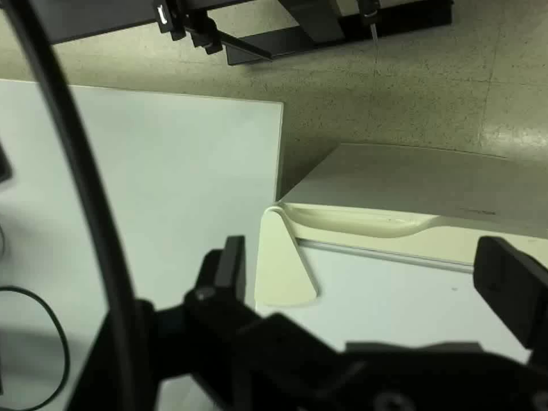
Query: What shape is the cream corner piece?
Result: A rounded triangle
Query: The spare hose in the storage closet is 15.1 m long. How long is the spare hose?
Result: 15.1 m
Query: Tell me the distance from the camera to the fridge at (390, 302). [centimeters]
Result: 44.8
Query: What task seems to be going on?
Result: Possibly opening or closing an appliance door
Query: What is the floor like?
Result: The floor is beige tile with faint seams.
